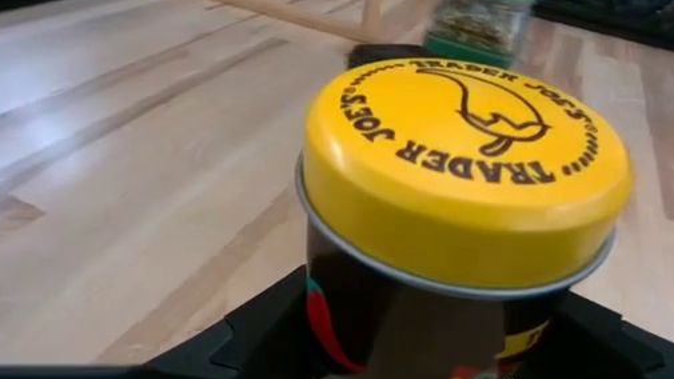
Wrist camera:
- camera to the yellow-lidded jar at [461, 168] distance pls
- 2.1 inches
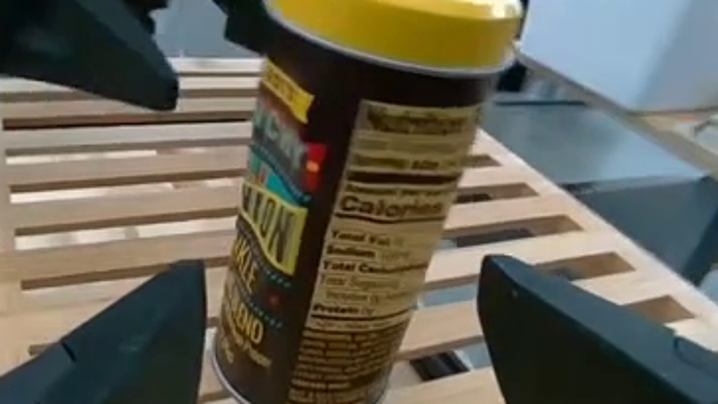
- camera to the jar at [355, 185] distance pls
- 5.0 inches
